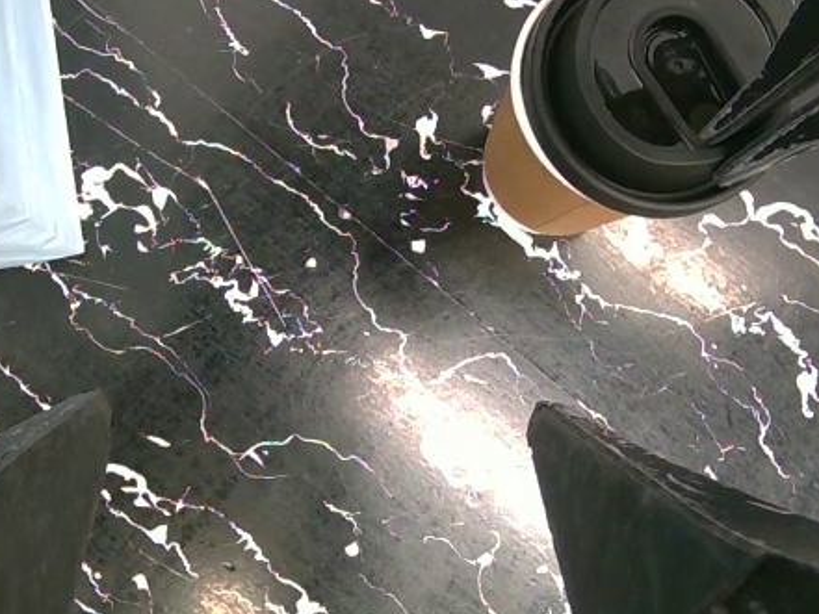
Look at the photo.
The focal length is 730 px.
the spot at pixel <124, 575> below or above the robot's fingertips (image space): below
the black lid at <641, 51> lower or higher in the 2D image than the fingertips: higher
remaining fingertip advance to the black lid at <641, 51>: 127 mm
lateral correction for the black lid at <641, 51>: right
